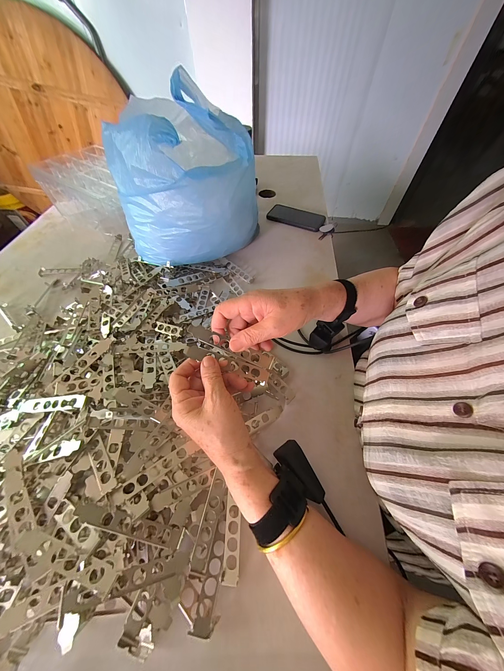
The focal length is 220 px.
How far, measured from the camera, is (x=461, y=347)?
0.648 ft

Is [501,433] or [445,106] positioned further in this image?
[445,106]

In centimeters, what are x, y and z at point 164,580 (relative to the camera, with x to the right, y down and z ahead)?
(-9.4, 26.5, 23.6)

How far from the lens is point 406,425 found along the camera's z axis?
20.6 centimetres

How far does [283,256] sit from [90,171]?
0.592 meters

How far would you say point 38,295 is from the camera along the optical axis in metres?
0.490

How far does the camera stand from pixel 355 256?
1708mm

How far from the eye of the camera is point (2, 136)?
132.7 cm

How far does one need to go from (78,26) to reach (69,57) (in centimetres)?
14.8

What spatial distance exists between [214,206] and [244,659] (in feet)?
1.953

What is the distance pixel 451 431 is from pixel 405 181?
6.250 ft

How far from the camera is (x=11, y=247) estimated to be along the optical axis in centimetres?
59.0

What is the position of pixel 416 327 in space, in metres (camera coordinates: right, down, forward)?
(0.171, -0.009, 0.226)

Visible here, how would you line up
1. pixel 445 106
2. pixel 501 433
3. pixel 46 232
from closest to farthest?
pixel 501 433 < pixel 46 232 < pixel 445 106

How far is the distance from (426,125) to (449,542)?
191.1 centimetres

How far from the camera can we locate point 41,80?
1.184 metres

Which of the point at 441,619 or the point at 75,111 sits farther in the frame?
the point at 75,111

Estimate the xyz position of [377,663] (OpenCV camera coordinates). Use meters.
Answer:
(0.096, 0.252, 0.167)

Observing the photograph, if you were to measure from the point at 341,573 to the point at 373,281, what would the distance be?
1.158 feet

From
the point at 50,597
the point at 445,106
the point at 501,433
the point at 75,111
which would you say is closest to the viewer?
the point at 501,433

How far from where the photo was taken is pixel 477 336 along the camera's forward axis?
18.5 centimetres

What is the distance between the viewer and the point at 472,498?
14.8cm

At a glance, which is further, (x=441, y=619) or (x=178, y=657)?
(x=178, y=657)
